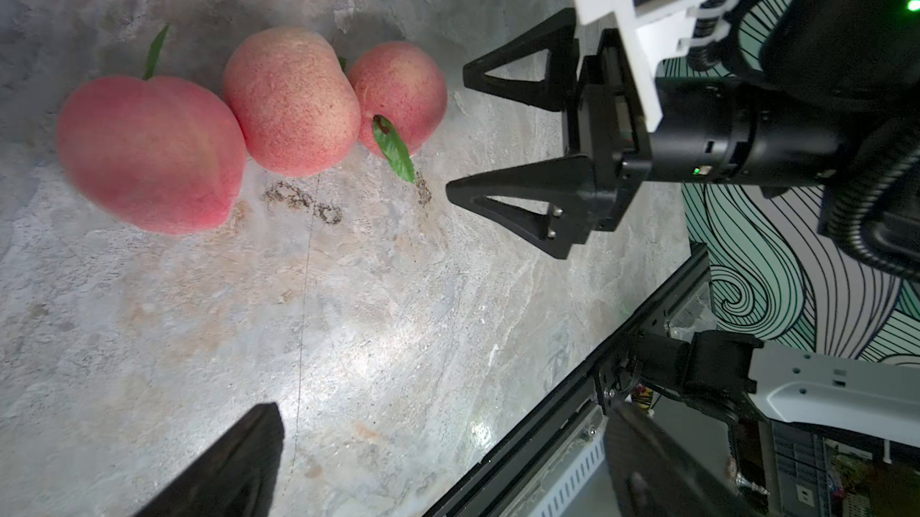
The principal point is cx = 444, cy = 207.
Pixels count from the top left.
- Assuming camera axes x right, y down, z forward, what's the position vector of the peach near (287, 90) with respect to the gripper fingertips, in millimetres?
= (-85, -117, 102)
